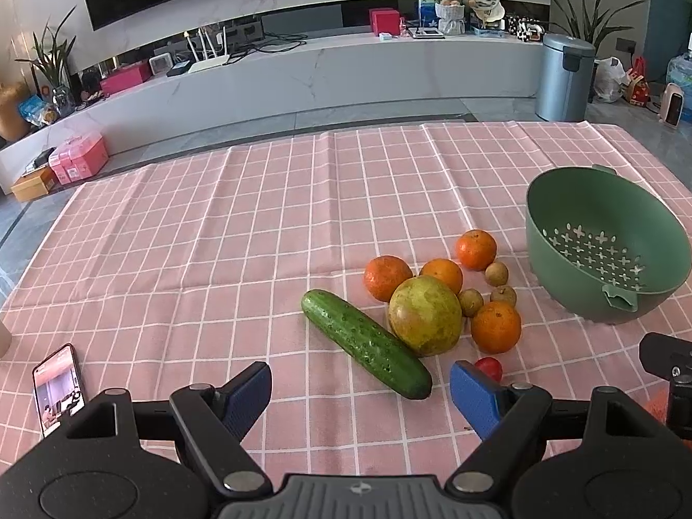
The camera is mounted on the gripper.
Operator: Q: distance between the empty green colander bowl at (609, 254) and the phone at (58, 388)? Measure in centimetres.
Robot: 66.3 centimetres
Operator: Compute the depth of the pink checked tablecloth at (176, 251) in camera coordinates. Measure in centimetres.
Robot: 47.6 centimetres
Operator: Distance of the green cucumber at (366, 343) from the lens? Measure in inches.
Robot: 12.5 inches
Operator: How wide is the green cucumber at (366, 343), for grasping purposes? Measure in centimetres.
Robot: 3.6 centimetres
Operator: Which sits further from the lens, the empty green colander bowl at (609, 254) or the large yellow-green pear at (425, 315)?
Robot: the empty green colander bowl
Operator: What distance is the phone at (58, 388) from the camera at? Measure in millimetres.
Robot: 323 millimetres
